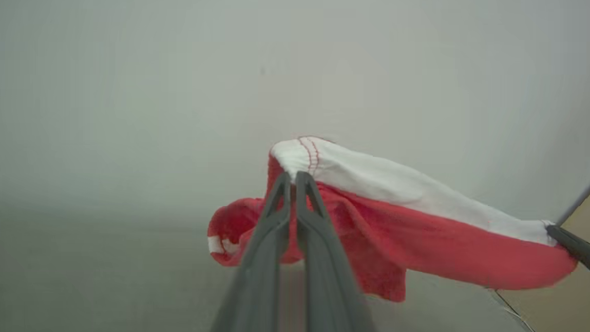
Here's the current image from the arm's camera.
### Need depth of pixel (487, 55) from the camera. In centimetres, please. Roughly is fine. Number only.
51

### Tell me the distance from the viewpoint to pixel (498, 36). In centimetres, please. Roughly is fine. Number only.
49

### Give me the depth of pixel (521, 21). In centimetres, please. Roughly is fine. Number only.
49

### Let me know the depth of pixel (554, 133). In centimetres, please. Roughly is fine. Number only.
69

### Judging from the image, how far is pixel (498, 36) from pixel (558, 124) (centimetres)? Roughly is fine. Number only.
40

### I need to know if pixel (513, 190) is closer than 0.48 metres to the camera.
no

